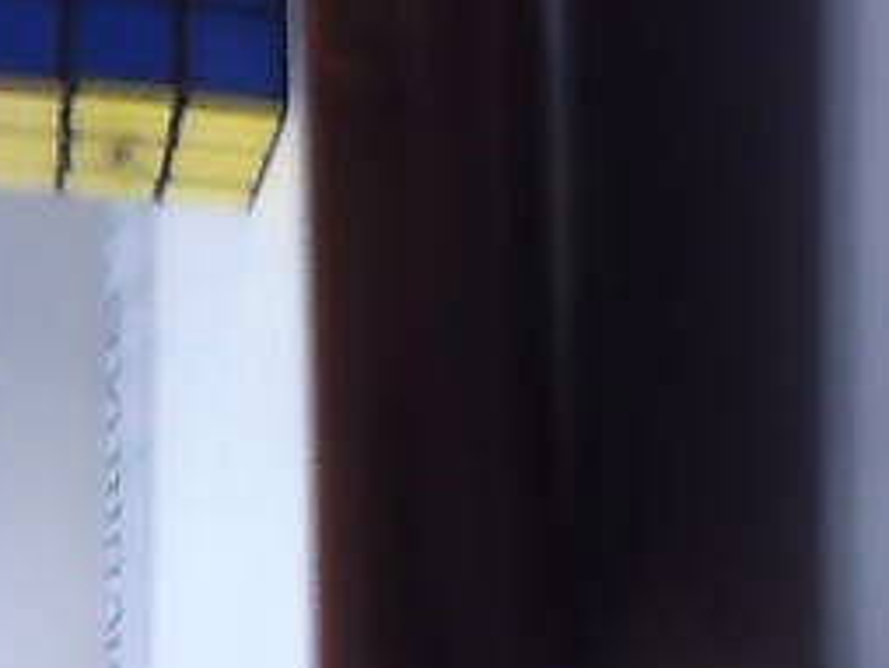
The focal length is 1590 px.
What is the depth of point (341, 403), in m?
0.072
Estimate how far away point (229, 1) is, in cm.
29.5
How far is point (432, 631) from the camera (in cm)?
7.1
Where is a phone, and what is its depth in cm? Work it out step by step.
Pixel: (425, 592)
Opposite edges: (316, 552), (544, 552)
Apparent span = 544 − 316 = 228 px
Real span ≈ 1.0 cm
Distance from the camera = focal length × real span ÷ apparent span = 1590 × 1.0 ÷ 228 = 7.0 cm
